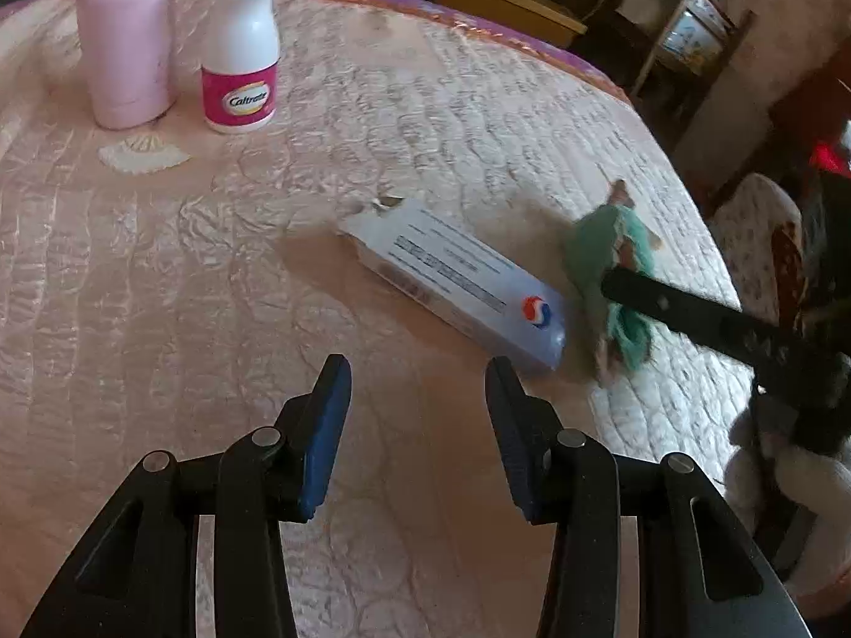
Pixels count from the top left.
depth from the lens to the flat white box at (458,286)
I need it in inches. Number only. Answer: 7.0
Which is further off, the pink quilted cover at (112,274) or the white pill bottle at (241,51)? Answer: white pill bottle
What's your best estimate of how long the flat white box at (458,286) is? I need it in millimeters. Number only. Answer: 124
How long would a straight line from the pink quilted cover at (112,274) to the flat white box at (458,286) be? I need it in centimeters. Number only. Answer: 17.2
